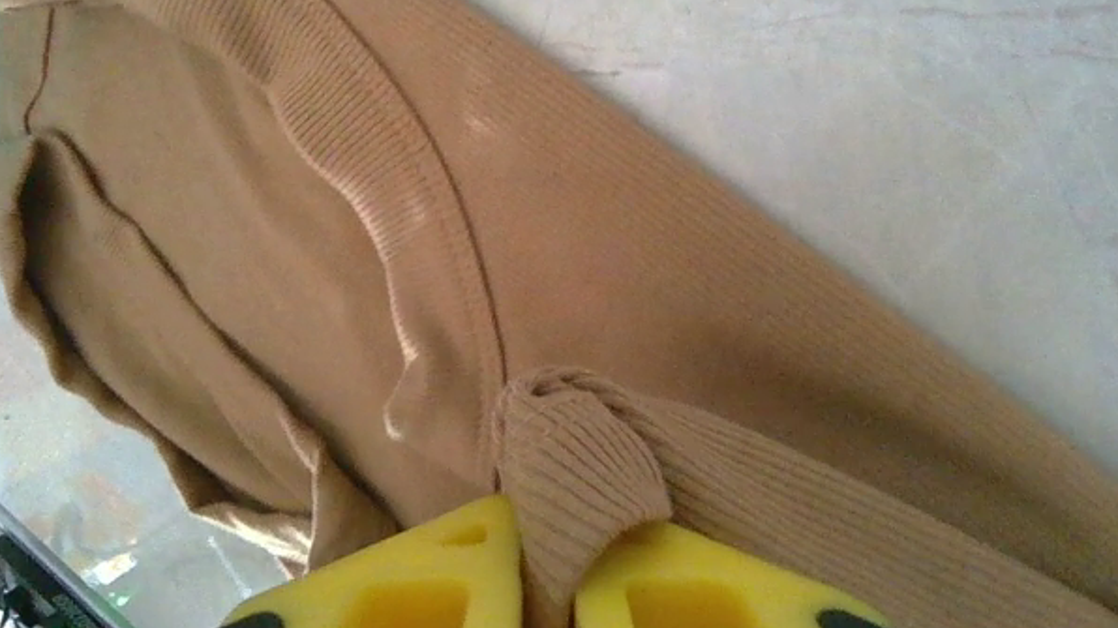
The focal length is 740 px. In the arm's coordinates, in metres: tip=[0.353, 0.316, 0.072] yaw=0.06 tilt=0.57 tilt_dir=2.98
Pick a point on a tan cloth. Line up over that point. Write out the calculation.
Tan cloth: at (295, 207)
Going straight down, the gripper lands at: (697, 366)
Error right in the picture ≈ -0.101 m
Error up in the picture ≈ 0.018 m
Picture right, in the arm's axes = (cos(yaw), sin(yaw)) = (cos(0.06), sin(0.06)) = (0.998, 0.060)
Picture up, in the arm's axes = (-sin(yaw), cos(yaw)) = (-0.060, 0.998)
Move = error right × picture right + error up × picture up = -0.101 × (0.998, 0.060) + 0.018 × (-0.060, 0.998) = (-0.102, 0.012) m
Target = tip + move = (0.353, 0.316) + (-0.102, 0.012) = (0.251, 0.328) m
Distance to move = √((-0.102)² + 0.012²) = 0.103 m
Already lined up (within 0.02 m)? 0.103 ≥ 0.02, so no
